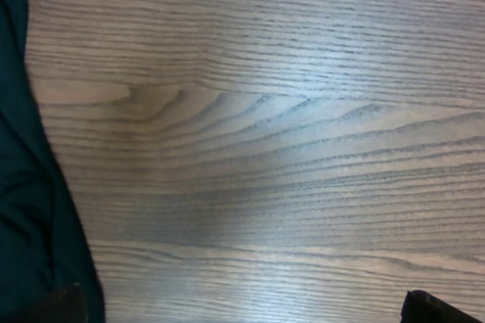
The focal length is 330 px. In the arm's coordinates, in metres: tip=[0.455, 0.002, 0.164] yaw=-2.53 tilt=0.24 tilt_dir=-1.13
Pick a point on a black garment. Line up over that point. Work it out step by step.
Black garment: at (2, 245)
Spot straight below the gripper: (235, 181)
Gap right in the image ≈ -0.180 m
Gap up in the image ≈ -0.049 m
Image right, in the arm's axes = (cos(yaw), sin(yaw)) = (cos(-2.53), sin(-2.53)) = (-0.819, -0.574)
Image up, in the arm's axes = (-sin(yaw), cos(yaw)) = (0.574, -0.819)
Move = gap right · image right + gap up · image up = -0.180 · (-0.819, -0.574) + (-0.049) · (0.574, -0.819) = (0.119, 0.143) m
Goal = tip + move = (0.455, 0.002) + (0.119, 0.143) = (0.574, 0.145) m
Distance to move = √(0.119² + 0.143²) = 0.186 m
Lined up to begin with (within 0.02 m)? 0.186 ≥ 0.02, so no
